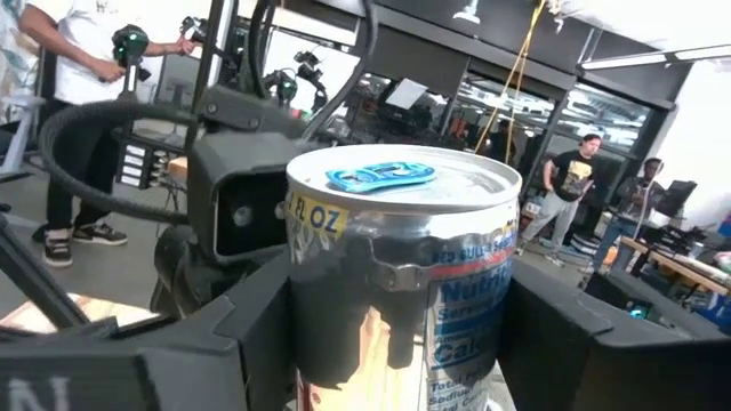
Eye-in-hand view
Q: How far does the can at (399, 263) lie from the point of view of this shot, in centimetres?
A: 6.6
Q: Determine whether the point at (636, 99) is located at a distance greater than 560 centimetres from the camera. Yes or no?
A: No.
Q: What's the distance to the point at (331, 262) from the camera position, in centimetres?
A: 6.9
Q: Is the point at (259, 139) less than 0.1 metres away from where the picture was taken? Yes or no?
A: No.
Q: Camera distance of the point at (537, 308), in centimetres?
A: 7.4
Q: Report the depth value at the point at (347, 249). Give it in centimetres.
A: 6.7
